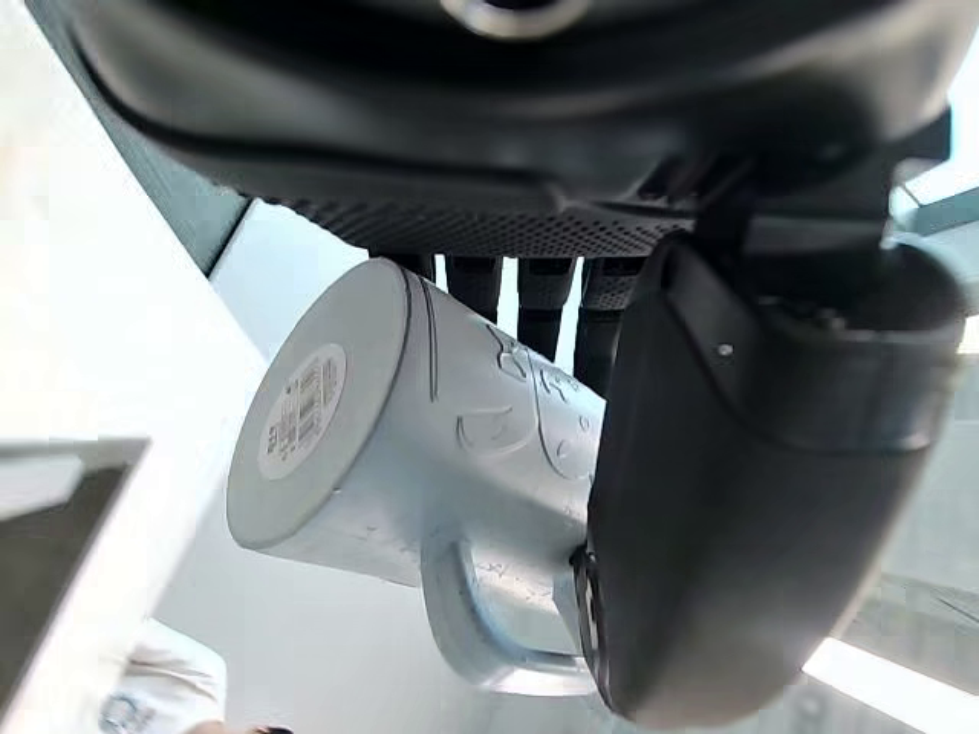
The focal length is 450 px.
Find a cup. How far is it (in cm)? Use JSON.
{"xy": [396, 444], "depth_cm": 7.4}
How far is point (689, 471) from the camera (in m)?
0.05
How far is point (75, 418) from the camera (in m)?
0.28
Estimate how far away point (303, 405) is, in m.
0.09
